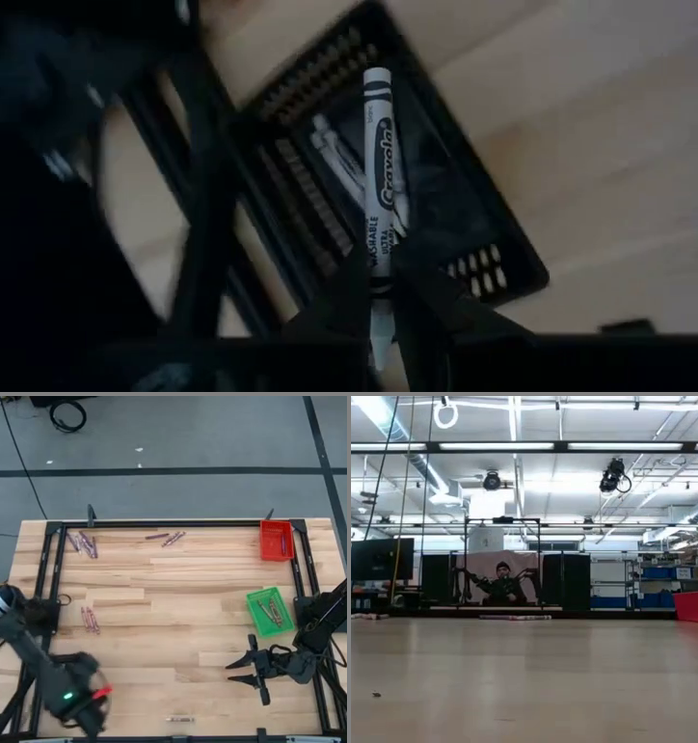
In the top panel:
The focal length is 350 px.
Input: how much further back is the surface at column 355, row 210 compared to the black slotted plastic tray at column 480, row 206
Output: 5.2 centimetres
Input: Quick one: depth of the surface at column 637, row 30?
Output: 16.8 centimetres
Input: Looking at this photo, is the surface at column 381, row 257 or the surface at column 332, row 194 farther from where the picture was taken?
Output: the surface at column 332, row 194
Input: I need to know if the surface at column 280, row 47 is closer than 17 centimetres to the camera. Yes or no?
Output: no
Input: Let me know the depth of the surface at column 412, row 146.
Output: 18.8 centimetres
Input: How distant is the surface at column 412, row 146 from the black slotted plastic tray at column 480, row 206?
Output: 4.7 centimetres
